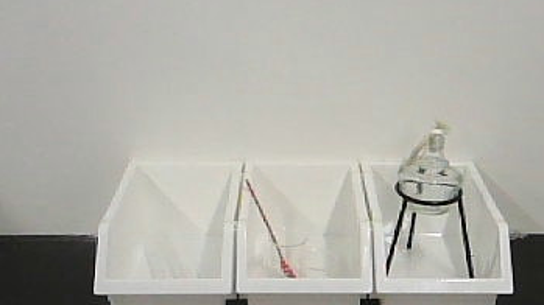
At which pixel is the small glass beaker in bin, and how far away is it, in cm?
(292, 254), 99.8 cm
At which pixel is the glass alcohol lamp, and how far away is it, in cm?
(427, 178), 93.0 cm
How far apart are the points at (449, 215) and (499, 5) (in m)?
0.288
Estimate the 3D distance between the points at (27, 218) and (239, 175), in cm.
31.4
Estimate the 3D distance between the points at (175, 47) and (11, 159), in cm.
28.0
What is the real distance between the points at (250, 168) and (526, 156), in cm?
37.5
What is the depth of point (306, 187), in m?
1.050
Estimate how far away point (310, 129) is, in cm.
102.6
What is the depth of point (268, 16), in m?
0.967
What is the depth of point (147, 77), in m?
0.994
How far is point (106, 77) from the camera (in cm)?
99.2
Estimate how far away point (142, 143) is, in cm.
103.2
